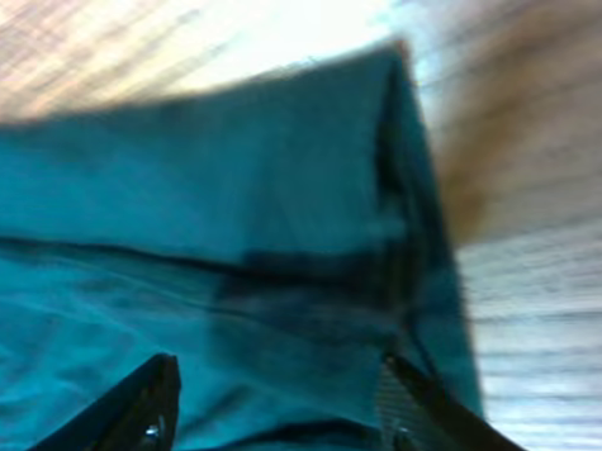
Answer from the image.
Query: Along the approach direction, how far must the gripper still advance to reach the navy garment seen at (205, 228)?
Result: 1.8 inches
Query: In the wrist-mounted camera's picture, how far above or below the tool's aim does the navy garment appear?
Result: Up 0.6 inches
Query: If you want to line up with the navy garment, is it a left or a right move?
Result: Left
